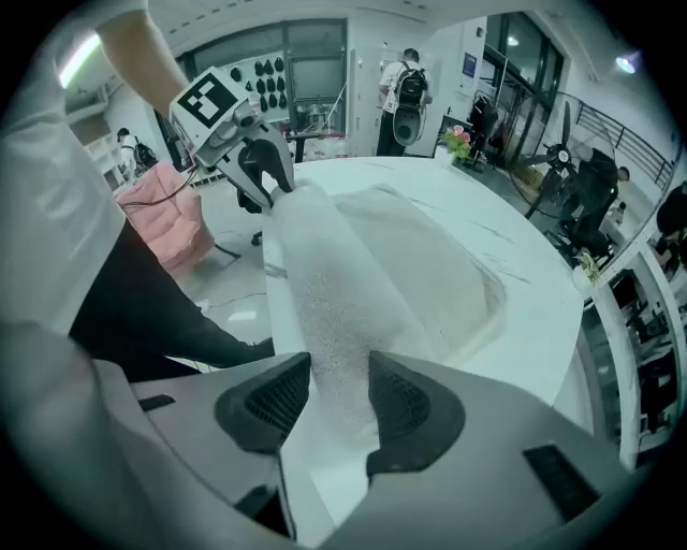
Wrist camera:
At which pixel can you see a raised towel, and how far away, in centimetres? Not visible? Then just say "null".
(x=397, y=258), 20 cm
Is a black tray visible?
No.
Say the depth of pixel (x=414, y=239). (in centimetres)
It's 23 cm away.
At what distance from the camera does pixel (x=349, y=130) appear in centimetres?
The camera is 203 cm from pixel (x=349, y=130).
